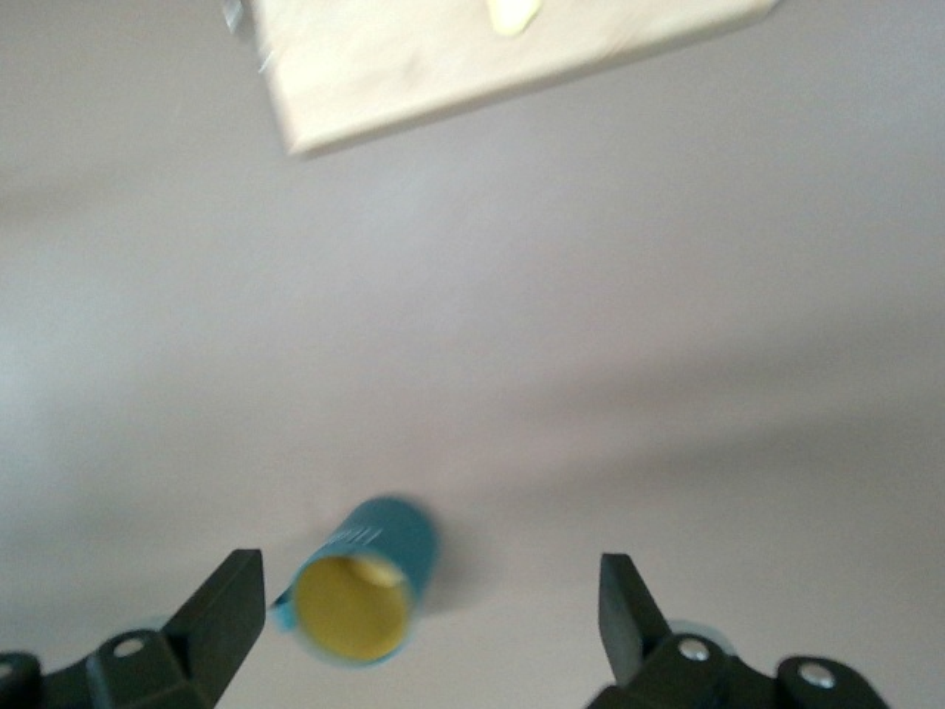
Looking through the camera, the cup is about 405 mm away.
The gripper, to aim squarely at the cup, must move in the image down.
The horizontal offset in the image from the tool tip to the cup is 75 mm to the left.
